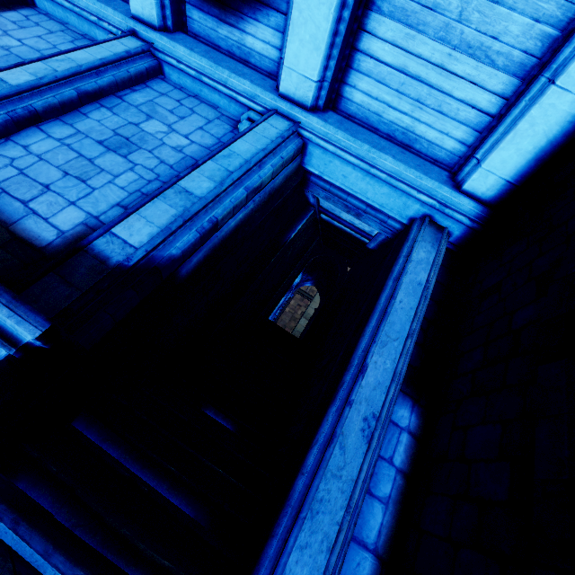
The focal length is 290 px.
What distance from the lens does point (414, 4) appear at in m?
3.65

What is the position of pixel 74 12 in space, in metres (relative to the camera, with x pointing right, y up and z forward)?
(-3.99, 5.15, 5.38)

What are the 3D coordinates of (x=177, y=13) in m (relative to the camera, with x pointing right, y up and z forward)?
(-1.94, 4.81, 5.06)

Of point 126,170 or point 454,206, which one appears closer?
point 126,170

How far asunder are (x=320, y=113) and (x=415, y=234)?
2.55m

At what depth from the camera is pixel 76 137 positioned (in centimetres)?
412

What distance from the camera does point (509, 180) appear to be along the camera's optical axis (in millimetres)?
4000

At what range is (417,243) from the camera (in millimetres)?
4309

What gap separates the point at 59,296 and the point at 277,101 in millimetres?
4318

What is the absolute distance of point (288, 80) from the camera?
455 cm

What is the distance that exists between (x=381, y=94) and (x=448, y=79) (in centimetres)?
93

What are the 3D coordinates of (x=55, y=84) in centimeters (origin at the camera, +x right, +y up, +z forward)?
(-334, 292, 414)

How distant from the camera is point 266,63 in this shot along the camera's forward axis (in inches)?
198

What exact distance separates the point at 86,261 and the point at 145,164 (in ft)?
6.64

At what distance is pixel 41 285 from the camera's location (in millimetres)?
2590

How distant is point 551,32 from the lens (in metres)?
3.26

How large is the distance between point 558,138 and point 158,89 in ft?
19.9

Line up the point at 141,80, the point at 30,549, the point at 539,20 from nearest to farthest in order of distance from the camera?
1. the point at 30,549
2. the point at 539,20
3. the point at 141,80

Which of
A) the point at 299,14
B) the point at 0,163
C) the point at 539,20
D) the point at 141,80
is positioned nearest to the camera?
the point at 539,20

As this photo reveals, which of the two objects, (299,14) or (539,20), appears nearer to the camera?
(539,20)

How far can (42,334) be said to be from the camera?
6.91ft

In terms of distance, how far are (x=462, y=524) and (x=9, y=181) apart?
5894mm
